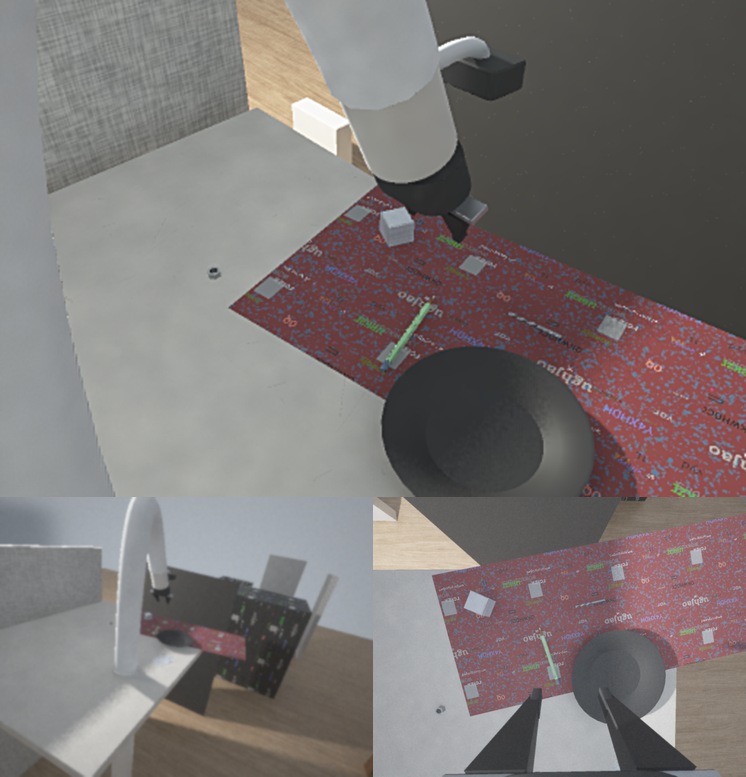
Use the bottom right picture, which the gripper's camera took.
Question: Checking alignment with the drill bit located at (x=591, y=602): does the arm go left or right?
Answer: right

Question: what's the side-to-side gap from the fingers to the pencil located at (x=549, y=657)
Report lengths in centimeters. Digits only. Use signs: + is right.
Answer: -2.4

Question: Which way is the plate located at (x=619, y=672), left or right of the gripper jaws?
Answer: right

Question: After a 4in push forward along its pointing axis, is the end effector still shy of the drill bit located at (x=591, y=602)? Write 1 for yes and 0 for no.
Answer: 1

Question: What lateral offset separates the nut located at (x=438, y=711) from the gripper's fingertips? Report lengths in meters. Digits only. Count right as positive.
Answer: -0.232

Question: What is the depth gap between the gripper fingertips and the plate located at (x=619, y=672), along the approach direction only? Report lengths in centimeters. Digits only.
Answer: 12.9

